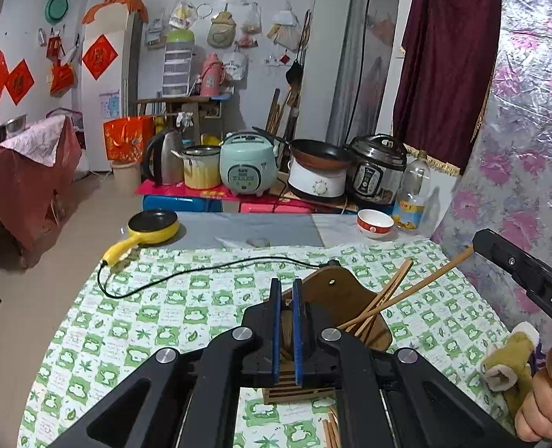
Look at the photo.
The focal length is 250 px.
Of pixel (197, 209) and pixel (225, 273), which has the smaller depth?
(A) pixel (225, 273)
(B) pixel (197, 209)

A

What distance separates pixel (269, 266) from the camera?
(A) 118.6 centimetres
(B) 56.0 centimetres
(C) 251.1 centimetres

B

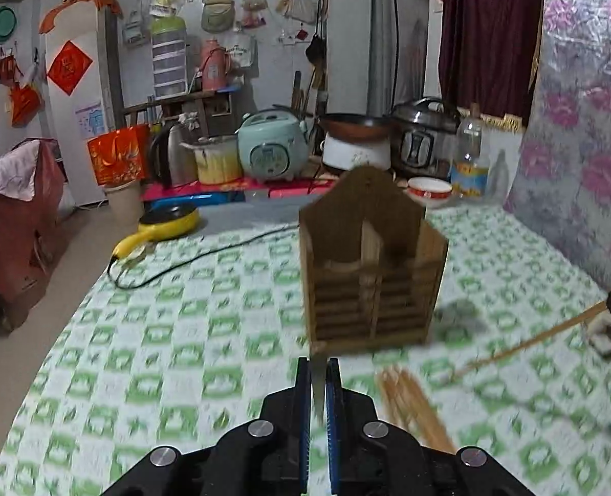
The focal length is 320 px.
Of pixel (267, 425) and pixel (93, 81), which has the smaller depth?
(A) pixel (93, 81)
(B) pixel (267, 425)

B

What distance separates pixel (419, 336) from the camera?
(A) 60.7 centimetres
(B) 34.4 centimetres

B

